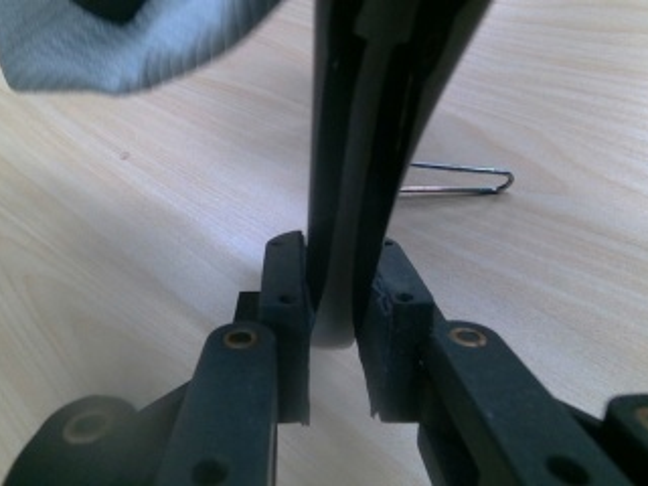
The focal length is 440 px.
Prompt: I need the actual distance from the surface at x=468, y=258 to the surface at x=37, y=414, not the on-screen one. Use mm. Just the number.
Response: 185

Prompt: How far apart are the surface at x=57, y=23 and the surface at x=418, y=211 in real space, point to point? Use mm. Just the number.
Response: 148

Prompt: From where this photo was taken, how far away is the surface at x=31, y=406? Use mm. Just the number.
Response: 170

Prompt: Estimate how far from the lens the surface at x=468, y=266 is. Use mm. Just the number.
Response: 180

Prompt: How far off is the surface at x=418, y=211 from whoever took this picture? Use mm. Just the number.
Response: 197

Prompt: The surface at x=57, y=23 vs the surface at x=37, y=414: is the first one nearer the camera? Write 1 for yes and 0 for no.
Response: 1

